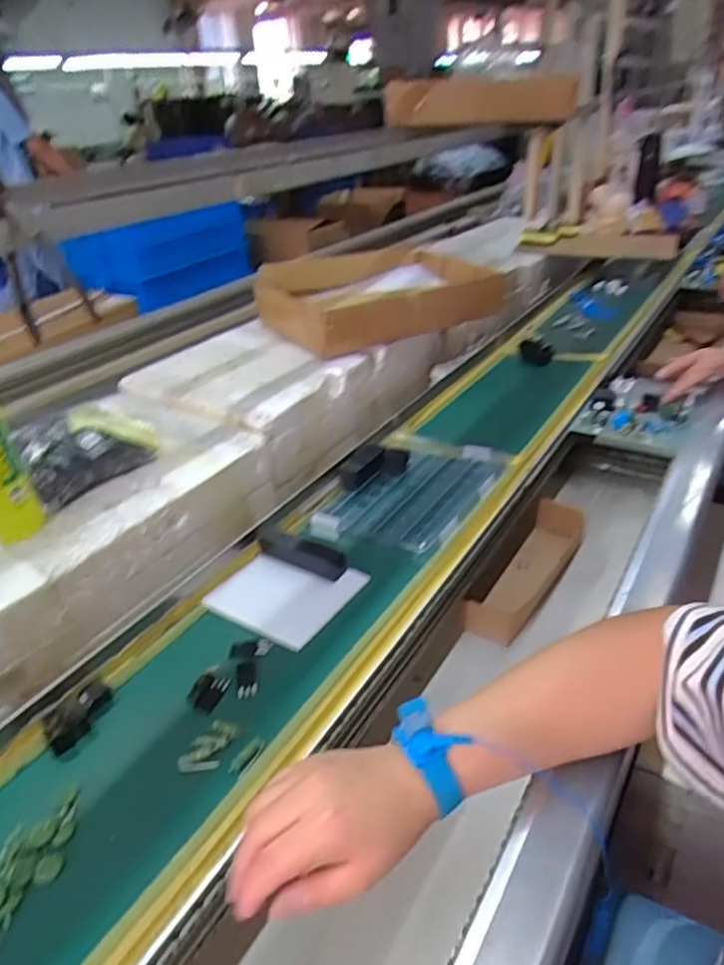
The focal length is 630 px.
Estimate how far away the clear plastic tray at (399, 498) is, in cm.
72.9
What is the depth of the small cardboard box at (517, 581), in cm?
75.0
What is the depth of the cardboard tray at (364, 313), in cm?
110.7
